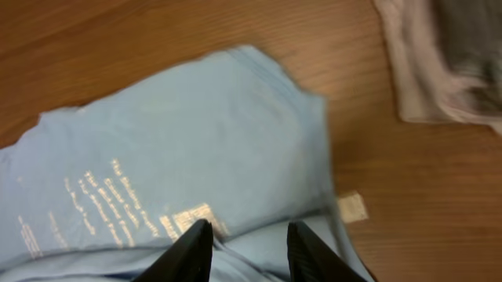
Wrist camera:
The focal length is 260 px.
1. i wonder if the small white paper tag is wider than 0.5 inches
yes
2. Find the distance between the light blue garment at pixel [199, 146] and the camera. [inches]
about 11.4 inches
